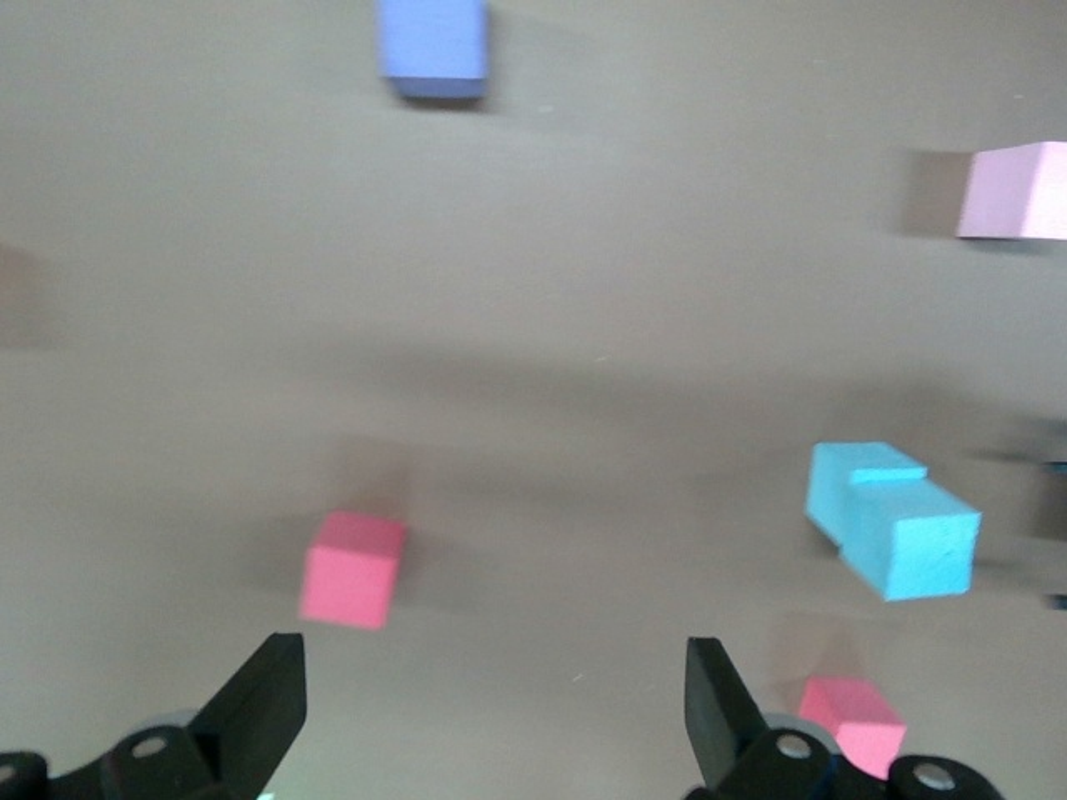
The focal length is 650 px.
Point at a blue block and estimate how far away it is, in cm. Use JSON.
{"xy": [430, 40], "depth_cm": 36.9}
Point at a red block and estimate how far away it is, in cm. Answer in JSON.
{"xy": [354, 557], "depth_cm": 46.1}
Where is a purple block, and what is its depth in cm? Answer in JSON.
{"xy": [1017, 187], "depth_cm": 43.2}
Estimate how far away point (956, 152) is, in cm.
46.6
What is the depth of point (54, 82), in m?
0.416
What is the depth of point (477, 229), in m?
0.460
